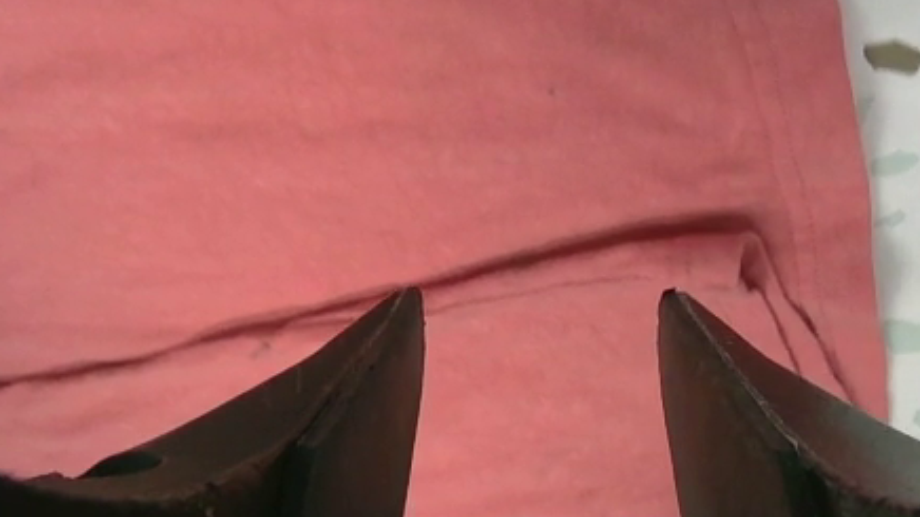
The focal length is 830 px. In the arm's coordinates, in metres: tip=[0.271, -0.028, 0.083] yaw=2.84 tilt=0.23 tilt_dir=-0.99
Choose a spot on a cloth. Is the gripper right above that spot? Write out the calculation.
Cloth: at (279, 9)
Going straight down, the gripper lands at: (595, 84)
Offset right in the picture ≈ -0.080 m
Offset up in the picture ≈ 0.013 m
Picture right, in the arm's axes = (cos(yaw), sin(yaw)) = (cos(2.84), sin(2.84)) = (-0.955, 0.297)
Picture up, in the arm's axes = (-sin(yaw), cos(yaw)) = (-0.297, -0.955)
Move = offset right × picture right + offset up × picture up = -0.080 × (-0.955, 0.297) + 0.013 × (-0.297, -0.955) = (0.073, -0.036) m
Target = tip + move = (0.271, -0.028) + (0.073, -0.036) = (0.344, -0.064) m
Length of the move = √(0.073² + (-0.036)²) = 0.081 m
Lined up (within 0.02 m)? 0.081 ≥ 0.02, so no
